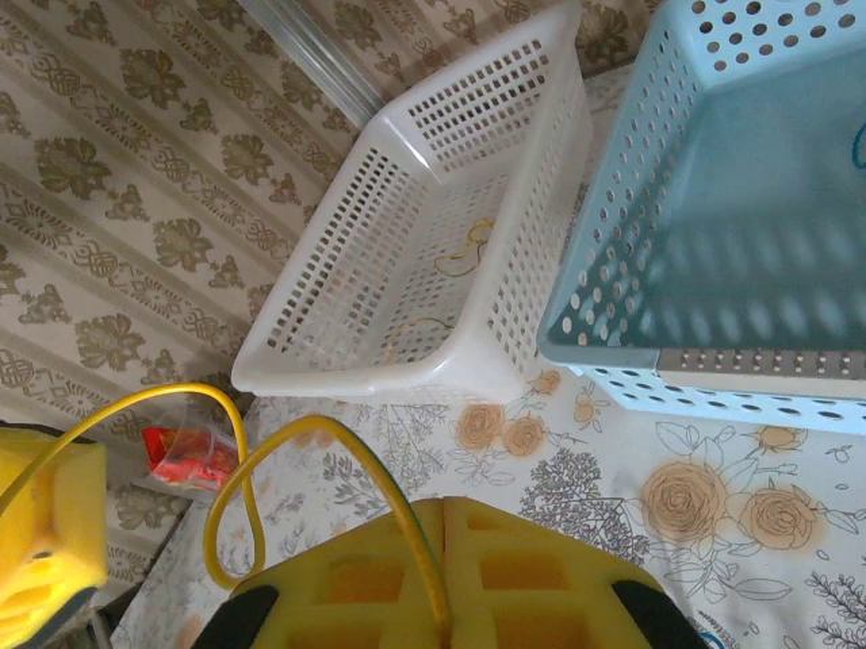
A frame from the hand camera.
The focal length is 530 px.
how far the blue basket seen at (708, 298) from gripper fingers
A rough figure will do. about 27 cm
